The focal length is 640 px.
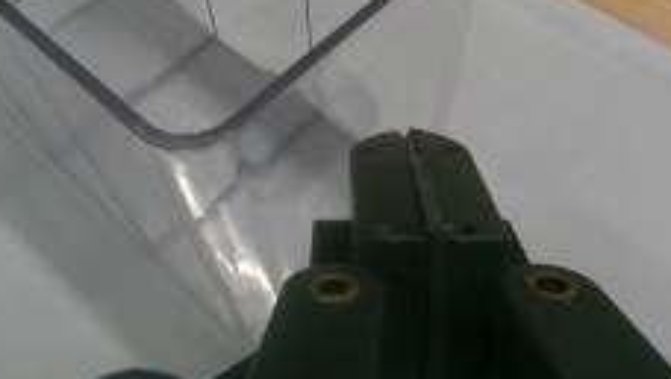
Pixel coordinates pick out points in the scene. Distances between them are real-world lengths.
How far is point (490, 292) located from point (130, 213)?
9.5 centimetres

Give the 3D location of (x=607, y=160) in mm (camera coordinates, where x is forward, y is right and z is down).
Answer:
(167, 72, -8)

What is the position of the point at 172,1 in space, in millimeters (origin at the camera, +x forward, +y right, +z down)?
(201, -52, -60)

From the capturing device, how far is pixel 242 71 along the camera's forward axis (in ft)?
0.61

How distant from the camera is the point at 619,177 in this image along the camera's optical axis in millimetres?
164

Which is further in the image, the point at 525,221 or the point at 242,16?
the point at 242,16

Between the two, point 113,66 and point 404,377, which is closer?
point 404,377

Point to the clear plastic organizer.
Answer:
[169,19]

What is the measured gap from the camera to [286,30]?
0.633ft

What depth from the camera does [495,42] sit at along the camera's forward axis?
18.9 centimetres

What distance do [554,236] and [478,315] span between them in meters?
0.09

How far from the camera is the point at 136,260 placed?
0.16 metres

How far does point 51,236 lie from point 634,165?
0.493 feet

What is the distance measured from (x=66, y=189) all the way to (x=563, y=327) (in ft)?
0.46

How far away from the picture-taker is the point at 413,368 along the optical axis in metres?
0.08

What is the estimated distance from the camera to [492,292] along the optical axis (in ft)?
0.24

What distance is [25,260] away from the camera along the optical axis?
0.521 feet

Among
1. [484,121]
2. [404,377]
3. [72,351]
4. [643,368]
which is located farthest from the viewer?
[484,121]
